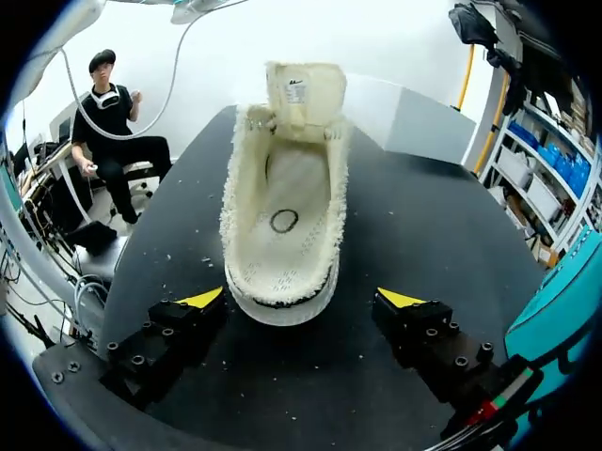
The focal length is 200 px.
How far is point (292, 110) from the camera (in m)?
0.174
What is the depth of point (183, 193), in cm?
20.7
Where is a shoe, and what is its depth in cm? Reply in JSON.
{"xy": [285, 190], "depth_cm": 20.7}
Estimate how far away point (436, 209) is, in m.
0.234
